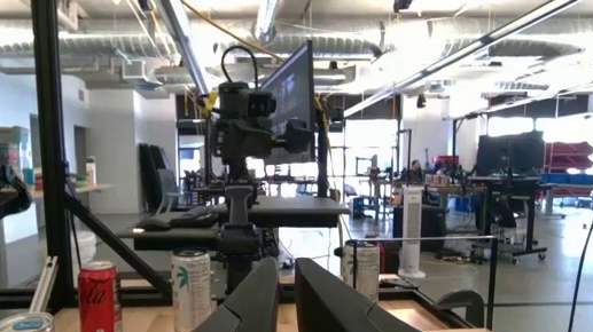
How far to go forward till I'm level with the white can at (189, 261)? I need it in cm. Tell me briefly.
Approximately 37.6 cm.
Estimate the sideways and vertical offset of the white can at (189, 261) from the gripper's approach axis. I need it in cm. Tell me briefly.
Go 10.3 cm to the left and 20.3 cm down.
